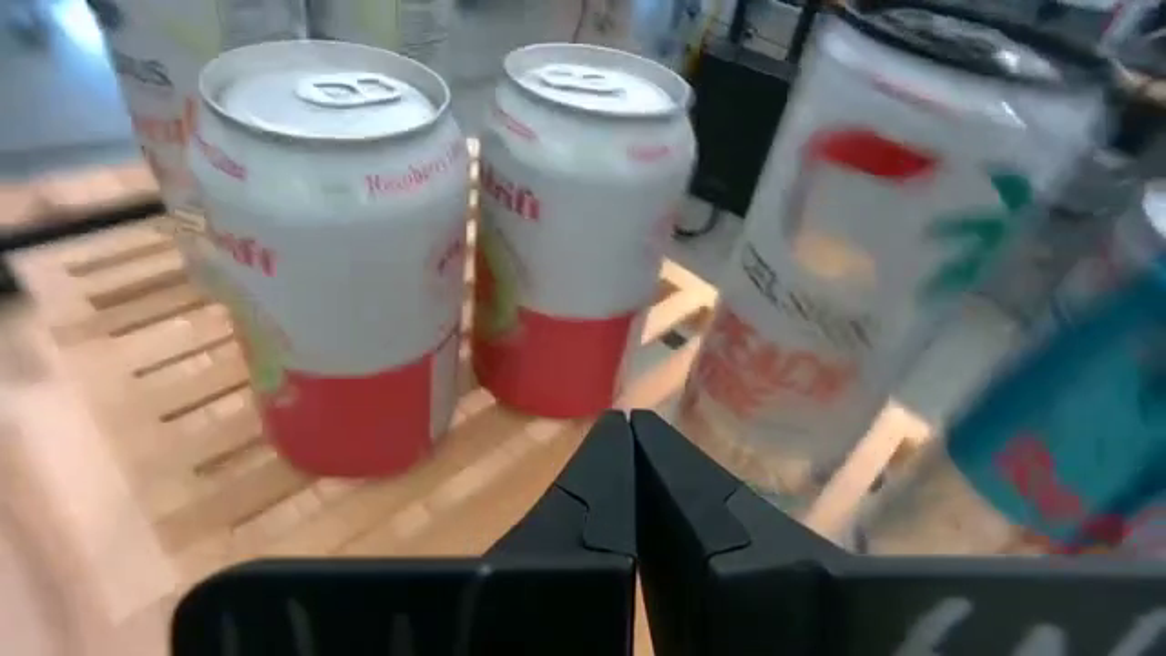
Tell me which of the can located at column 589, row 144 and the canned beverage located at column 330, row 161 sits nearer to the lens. the canned beverage
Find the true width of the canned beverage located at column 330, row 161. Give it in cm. about 6.1 cm
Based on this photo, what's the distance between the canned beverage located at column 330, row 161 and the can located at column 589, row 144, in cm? about 6.6 cm
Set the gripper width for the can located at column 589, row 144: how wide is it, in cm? about 5.9 cm
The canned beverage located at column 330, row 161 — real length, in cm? about 13.1 cm
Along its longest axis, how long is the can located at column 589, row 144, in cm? about 12.9 cm
